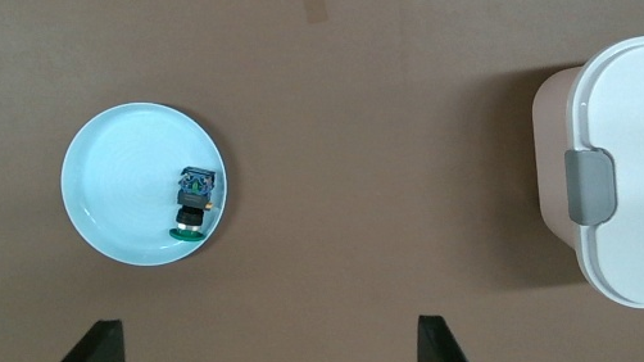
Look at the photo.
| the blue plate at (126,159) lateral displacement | 7.6 inches left |
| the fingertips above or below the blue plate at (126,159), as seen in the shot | below |
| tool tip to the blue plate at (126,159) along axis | 15.8 inches |
